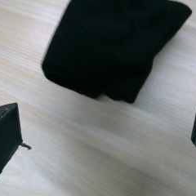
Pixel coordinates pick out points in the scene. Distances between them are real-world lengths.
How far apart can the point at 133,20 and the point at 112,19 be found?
15 millimetres

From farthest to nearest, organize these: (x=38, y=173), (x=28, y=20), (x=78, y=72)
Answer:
1. (x=28, y=20)
2. (x=38, y=173)
3. (x=78, y=72)

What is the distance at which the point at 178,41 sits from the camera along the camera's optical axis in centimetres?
15.7

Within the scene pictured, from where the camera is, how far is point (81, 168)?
0.130m

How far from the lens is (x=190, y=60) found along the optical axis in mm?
150

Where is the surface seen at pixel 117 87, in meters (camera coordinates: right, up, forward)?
(0.012, 0.006, 0.110)

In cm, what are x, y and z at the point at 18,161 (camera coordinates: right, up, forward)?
(-6.2, -5.0, 13.4)

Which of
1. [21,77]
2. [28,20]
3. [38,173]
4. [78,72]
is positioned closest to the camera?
[78,72]

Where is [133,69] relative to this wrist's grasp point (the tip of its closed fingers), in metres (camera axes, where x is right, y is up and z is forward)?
(0.018, 0.026, -0.004)

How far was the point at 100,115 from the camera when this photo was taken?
0.141 m

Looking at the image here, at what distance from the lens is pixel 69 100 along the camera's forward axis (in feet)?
0.484

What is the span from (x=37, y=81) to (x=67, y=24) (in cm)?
7.0

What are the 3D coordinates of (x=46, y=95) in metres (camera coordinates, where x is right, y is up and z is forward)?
(-0.045, 0.002, 0.151)

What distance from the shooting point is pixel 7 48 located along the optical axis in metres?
0.170

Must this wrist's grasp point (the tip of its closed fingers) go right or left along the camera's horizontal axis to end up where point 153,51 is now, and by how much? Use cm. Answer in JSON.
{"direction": "right", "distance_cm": 3.2}

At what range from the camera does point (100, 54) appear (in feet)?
0.332

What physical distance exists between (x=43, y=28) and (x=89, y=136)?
0.116 metres

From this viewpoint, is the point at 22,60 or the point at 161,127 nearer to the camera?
the point at 161,127

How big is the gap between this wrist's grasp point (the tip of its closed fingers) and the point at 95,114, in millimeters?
30

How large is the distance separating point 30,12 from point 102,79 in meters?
0.132

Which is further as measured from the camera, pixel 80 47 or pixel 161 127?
pixel 161 127

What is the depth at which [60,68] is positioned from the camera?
0.097 metres

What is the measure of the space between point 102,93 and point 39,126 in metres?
0.058

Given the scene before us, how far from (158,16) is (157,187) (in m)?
0.116

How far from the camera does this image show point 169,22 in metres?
0.122

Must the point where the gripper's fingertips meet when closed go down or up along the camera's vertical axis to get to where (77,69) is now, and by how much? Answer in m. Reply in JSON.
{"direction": "up", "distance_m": 0.024}

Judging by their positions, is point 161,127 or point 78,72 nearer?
point 78,72
